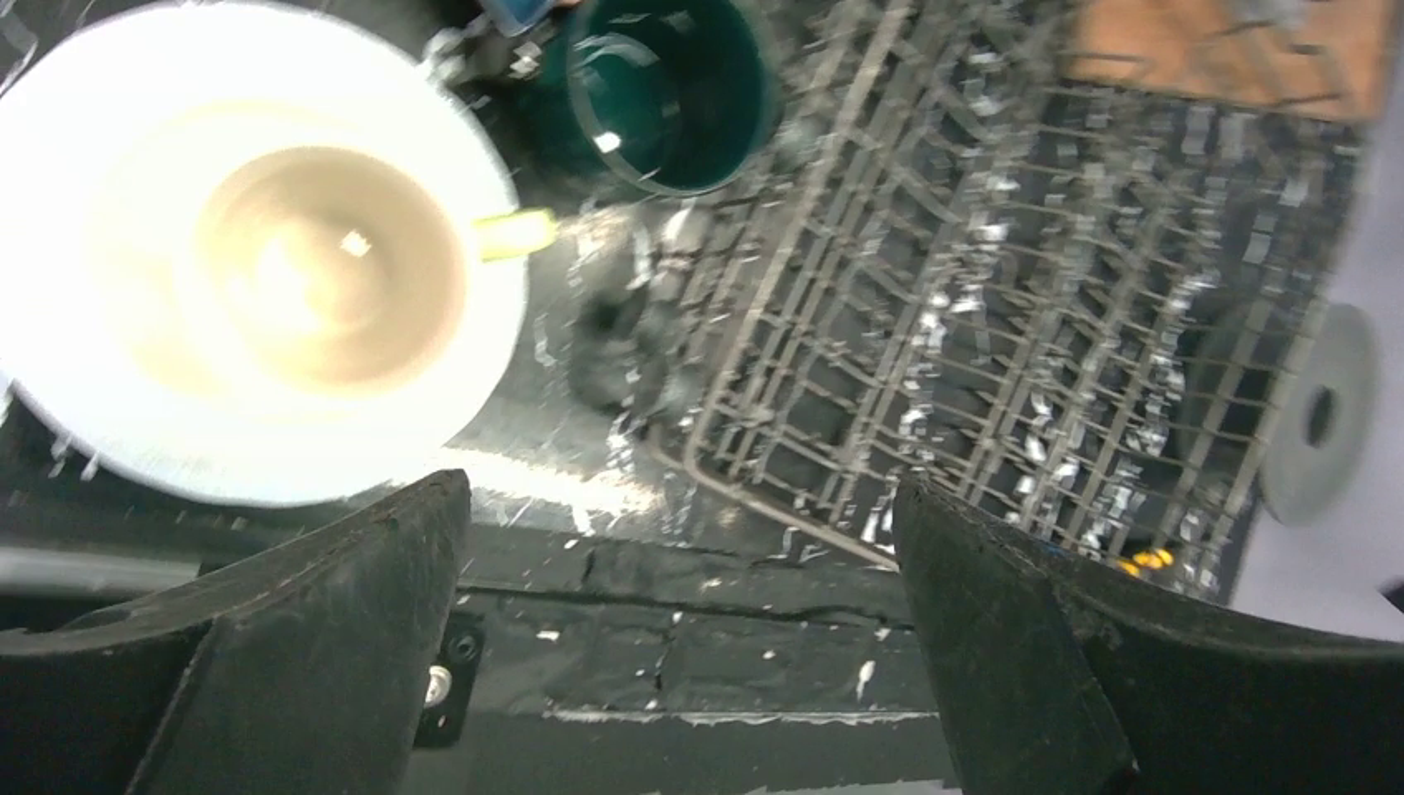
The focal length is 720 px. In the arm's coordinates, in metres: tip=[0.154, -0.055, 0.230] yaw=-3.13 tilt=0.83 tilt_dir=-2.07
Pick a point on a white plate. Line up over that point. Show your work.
White plate: at (168, 58)
Spot straight below the gripper: (481, 379)
Gap right in the image ≈ -0.101 m
Gap up in the image ≈ 0.117 m
Image right, in the arm's axes = (cos(yaw), sin(yaw)) = (cos(-3.13), sin(-3.13)) = (-1.000, -0.012)
Image up, in the arm's axes = (-sin(yaw), cos(yaw)) = (0.012, -1.000)
Move = gap right * image right + gap up * image up = -0.101 * (-1.000, -0.012) + 0.117 * (0.012, -1.000) = (0.102, -0.116) m
New position = tip + move = (0.154, -0.055) + (0.102, -0.116) = (0.256, -0.171) m
Length of the move = sqrt(0.102^2 + (-0.116)^2) = 0.154 m
Lined up before the move (within 0.02 m)? 0.154 >= 0.02, so no
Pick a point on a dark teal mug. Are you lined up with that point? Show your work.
Dark teal mug: at (646, 103)
Spot straight below the gripper: (481, 379)
Gap right in the image ≈ 0.089 m
Gap up in the image ≈ 0.126 m
Image right, in the arm's axes = (cos(yaw), sin(yaw)) = (cos(-3.13), sin(-3.13)) = (-1.000, -0.012)
Image up, in the arm's axes = (-sin(yaw), cos(yaw)) = (0.012, -1.000)
Move = gap right * image right + gap up * image up = 0.089 * (-1.000, -0.012) + 0.126 * (0.012, -1.000) = (-0.087, -0.127) m
New position = tip + move = (0.154, -0.055) + (-0.087, -0.127) = (0.067, -0.182) m
Length of the move = sqrt((-0.087)^2 + (-0.127)^2) = 0.154 m
Lined up (within 0.02 m)? 0.154 >= 0.02, so no
